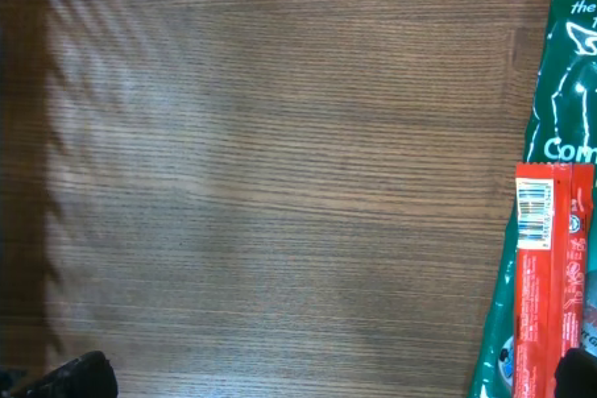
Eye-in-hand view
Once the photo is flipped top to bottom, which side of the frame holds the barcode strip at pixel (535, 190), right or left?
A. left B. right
B. right
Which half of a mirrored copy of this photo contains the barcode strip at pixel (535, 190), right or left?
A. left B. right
A. left
